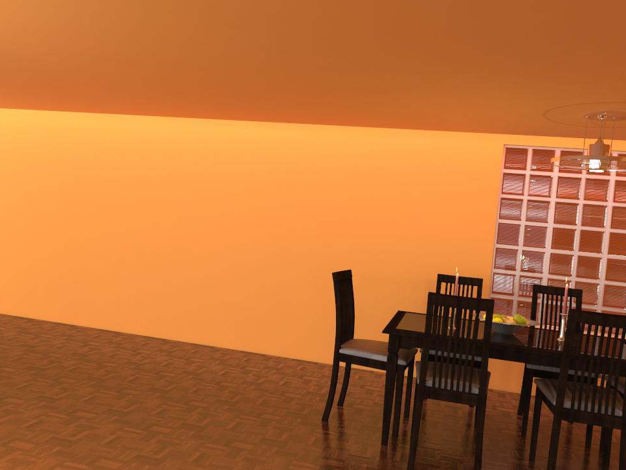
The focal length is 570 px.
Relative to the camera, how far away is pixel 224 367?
396 centimetres

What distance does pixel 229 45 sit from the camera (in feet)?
7.31

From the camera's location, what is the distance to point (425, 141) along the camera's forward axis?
163 inches

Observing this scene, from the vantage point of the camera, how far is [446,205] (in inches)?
162

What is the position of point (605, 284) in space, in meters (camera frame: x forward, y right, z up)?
(3.86, 1.97, -0.33)

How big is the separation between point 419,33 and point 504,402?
8.86 ft

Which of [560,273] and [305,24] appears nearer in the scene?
[305,24]

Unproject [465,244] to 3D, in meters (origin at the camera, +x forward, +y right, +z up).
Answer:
(4.07, 1.08, -0.07)

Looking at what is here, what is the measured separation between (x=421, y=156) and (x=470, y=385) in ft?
6.69

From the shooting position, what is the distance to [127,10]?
1.93 m

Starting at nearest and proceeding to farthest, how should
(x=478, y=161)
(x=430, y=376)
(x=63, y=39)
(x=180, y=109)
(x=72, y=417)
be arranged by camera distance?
(x=63, y=39)
(x=430, y=376)
(x=72, y=417)
(x=180, y=109)
(x=478, y=161)

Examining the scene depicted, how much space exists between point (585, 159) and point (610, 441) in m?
1.33

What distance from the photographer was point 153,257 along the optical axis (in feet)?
15.3

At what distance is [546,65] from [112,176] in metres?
3.66

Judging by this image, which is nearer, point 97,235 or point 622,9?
point 622,9

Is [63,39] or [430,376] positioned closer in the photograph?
[63,39]

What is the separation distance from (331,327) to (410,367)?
45.4 inches

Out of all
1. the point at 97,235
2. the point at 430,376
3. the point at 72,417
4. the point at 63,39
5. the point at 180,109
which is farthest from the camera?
the point at 97,235

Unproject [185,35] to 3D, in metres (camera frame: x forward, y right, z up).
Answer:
(2.16, -0.48, 0.75)

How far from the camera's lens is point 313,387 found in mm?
3672

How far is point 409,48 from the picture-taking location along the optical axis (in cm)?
207

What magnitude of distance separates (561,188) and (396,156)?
3.79 ft

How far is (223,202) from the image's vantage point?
14.8ft
